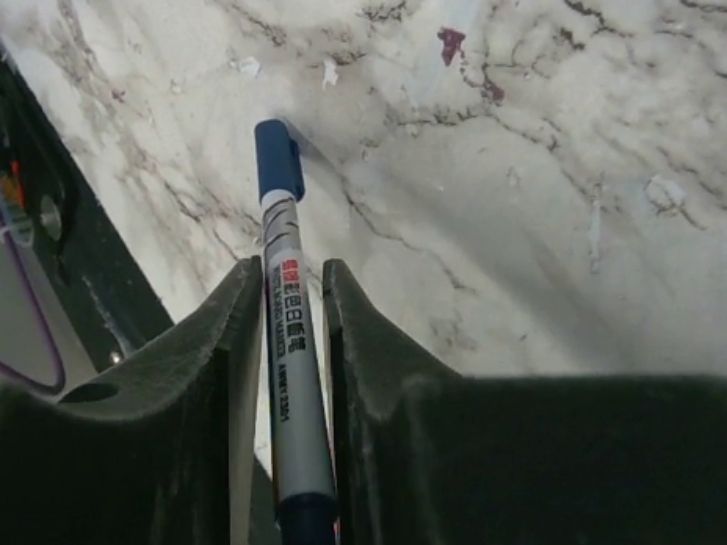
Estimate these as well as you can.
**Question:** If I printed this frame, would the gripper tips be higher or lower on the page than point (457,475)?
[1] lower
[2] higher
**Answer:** [2]

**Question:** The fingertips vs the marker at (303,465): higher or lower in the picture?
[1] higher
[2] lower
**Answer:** [1]

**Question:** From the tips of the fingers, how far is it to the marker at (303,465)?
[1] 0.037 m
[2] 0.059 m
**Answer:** [2]

